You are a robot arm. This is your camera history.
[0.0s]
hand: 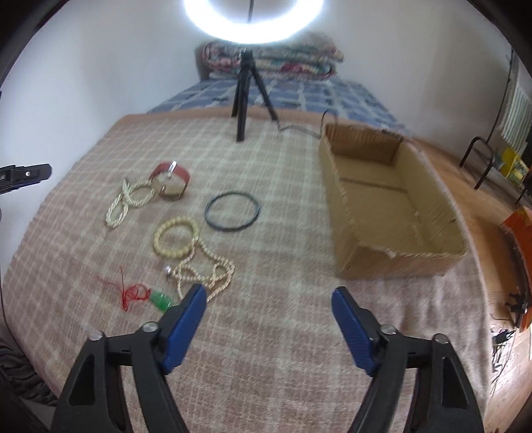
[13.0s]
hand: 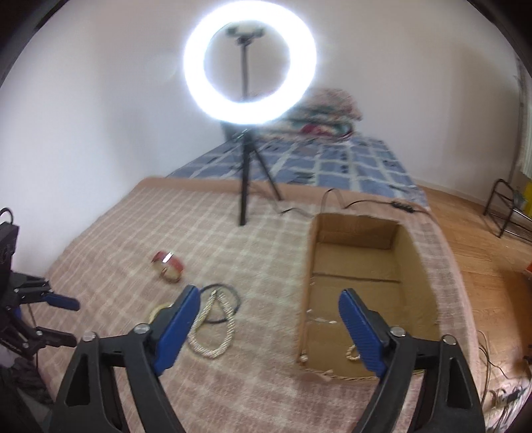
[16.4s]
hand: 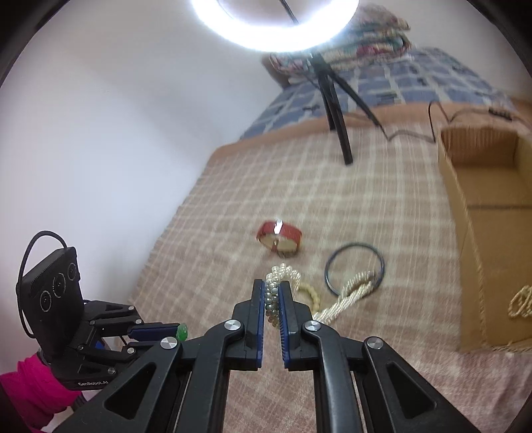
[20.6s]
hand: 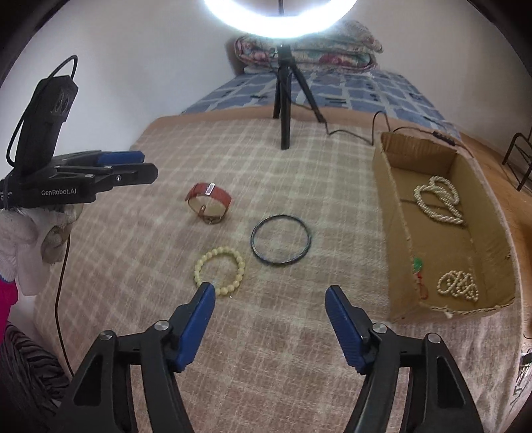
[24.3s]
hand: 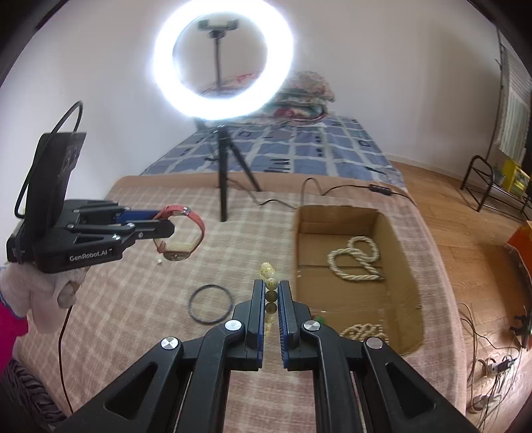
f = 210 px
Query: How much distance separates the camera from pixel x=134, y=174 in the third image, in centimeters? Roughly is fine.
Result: 49
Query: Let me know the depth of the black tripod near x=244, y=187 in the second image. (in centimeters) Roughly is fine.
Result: 43
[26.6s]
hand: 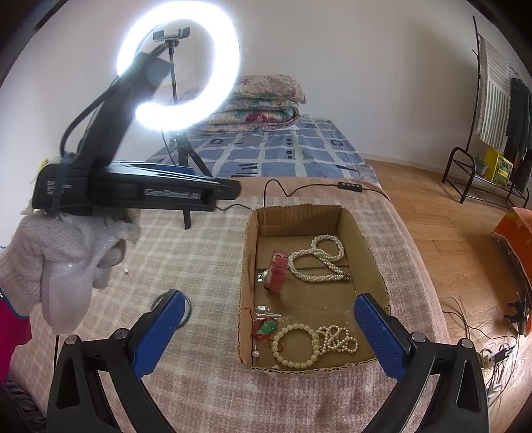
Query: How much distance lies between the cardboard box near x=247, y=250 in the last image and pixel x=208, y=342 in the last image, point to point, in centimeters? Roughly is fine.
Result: 14
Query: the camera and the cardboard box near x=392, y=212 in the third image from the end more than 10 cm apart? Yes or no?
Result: yes
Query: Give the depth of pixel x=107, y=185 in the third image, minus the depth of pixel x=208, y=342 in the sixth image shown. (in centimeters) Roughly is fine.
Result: 19
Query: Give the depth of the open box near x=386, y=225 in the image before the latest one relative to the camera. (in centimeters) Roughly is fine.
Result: 32
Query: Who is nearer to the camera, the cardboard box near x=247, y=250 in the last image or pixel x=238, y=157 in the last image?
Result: cardboard box near x=247, y=250 in the last image
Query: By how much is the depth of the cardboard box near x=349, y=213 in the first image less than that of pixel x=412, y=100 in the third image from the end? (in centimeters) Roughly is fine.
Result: 38
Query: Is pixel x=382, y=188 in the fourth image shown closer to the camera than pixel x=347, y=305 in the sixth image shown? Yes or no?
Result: yes
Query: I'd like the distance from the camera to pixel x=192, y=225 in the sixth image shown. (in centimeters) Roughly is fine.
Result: 42
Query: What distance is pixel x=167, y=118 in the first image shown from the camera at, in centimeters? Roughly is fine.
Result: 48
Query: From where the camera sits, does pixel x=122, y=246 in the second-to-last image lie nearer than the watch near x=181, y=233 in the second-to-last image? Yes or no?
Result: yes
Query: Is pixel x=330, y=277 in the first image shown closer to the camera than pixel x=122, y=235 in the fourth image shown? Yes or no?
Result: yes
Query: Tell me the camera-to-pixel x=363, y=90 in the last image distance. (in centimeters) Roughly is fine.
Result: 116
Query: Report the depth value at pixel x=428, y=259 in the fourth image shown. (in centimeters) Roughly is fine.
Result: 19
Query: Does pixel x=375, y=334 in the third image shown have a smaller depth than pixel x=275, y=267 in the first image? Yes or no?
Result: yes
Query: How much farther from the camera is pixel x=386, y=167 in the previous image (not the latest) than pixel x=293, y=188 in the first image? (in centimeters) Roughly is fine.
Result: 36
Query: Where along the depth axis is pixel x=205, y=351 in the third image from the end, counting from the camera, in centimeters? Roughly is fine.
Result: 18
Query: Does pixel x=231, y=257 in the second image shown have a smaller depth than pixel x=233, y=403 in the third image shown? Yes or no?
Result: no
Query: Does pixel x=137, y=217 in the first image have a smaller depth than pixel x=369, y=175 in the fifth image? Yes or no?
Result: yes
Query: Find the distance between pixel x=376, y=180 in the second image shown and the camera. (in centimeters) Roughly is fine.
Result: 64
